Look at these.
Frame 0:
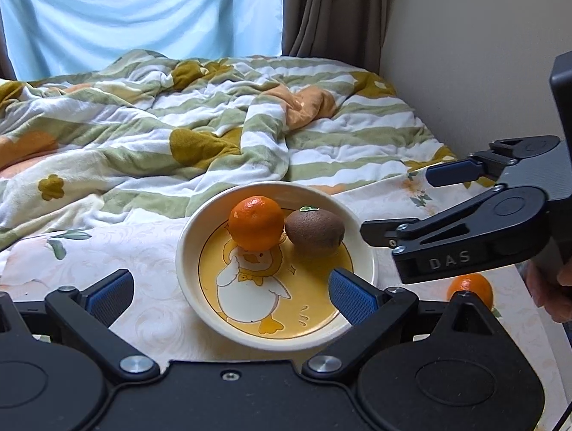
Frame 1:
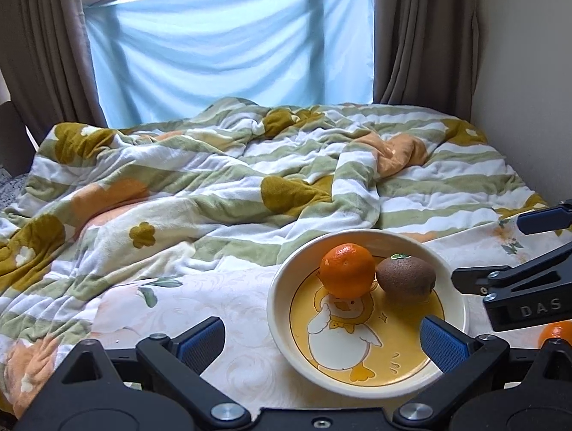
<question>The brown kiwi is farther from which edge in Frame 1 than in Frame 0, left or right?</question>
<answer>left</answer>
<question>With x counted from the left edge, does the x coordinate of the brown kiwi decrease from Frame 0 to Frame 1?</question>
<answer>no</answer>
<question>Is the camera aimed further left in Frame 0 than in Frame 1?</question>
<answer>no</answer>
